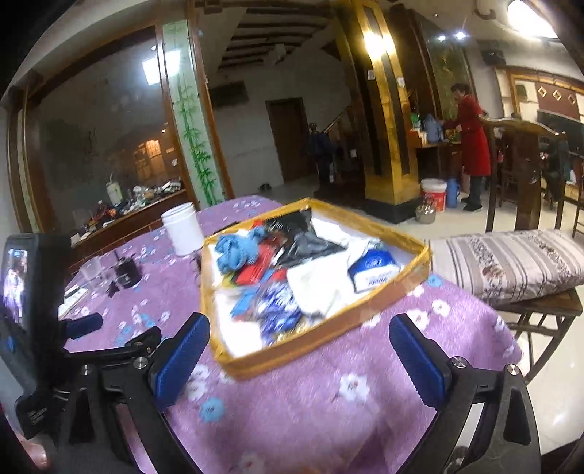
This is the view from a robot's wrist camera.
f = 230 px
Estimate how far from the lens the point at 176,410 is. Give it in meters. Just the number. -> 0.133
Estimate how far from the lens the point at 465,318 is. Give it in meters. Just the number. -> 0.158
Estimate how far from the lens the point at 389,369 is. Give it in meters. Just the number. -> 0.141
